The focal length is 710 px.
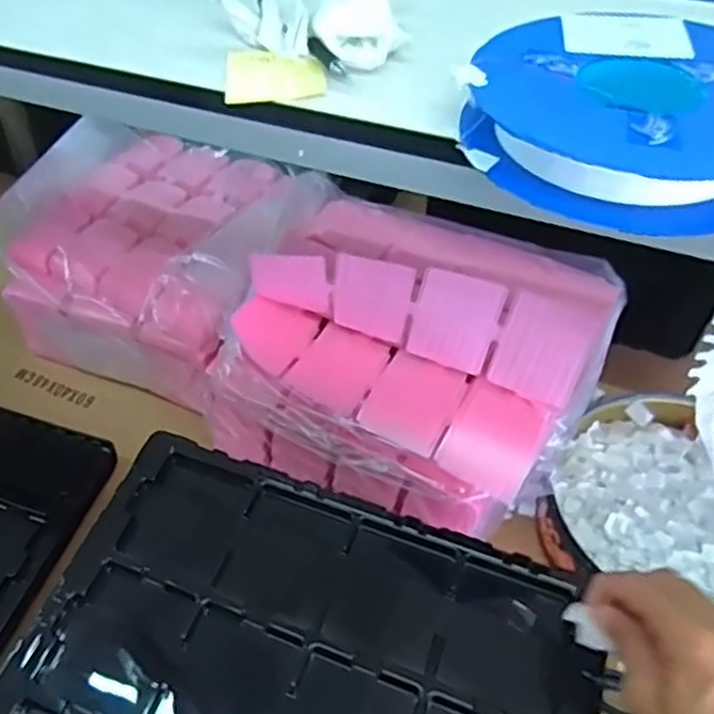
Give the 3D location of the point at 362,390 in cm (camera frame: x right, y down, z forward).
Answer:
(-0.1, 3.2, 68.9)

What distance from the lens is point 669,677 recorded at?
418 mm

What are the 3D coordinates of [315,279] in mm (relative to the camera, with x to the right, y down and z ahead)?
(-47, -76, 697)

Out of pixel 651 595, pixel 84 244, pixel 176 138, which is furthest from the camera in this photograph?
pixel 176 138

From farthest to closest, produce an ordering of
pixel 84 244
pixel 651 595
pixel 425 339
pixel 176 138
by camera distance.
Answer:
pixel 176 138 → pixel 84 244 → pixel 425 339 → pixel 651 595

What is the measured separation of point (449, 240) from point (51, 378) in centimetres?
54.6

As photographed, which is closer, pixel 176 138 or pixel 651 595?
pixel 651 595

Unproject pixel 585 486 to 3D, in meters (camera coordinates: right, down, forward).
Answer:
(0.241, 0.142, 0.815)

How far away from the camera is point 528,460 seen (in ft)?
2.17

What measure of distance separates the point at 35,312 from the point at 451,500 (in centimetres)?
55.2

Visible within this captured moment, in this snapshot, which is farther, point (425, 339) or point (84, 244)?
point (84, 244)

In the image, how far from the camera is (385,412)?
673 millimetres

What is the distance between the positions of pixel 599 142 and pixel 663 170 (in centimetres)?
3.8

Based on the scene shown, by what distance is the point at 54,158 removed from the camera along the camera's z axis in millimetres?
914

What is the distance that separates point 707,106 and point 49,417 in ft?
2.38

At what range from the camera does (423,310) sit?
2.253ft

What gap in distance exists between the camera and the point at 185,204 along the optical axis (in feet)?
2.98

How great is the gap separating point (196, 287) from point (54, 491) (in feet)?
0.92

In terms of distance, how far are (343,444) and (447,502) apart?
11.4 centimetres

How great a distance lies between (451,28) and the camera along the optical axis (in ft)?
2.01

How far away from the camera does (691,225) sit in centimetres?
47.1

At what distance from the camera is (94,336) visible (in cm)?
84.9
